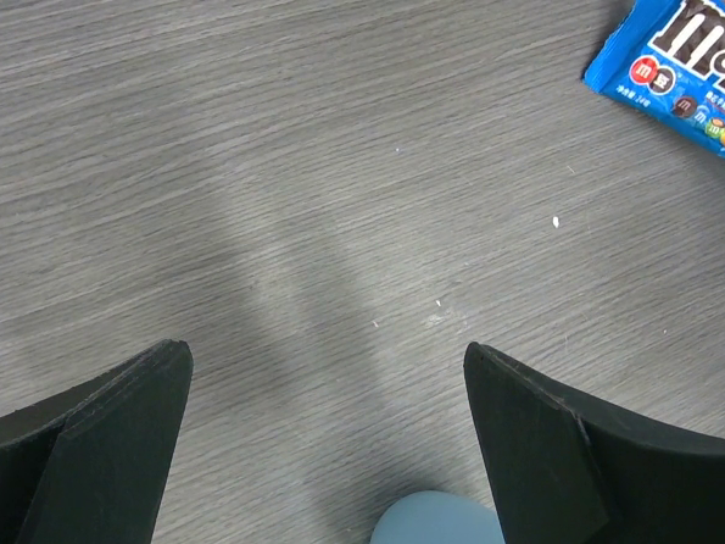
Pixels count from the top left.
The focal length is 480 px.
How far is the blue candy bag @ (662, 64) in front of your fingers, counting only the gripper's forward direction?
around 16.7 cm

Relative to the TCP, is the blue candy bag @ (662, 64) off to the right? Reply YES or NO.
YES

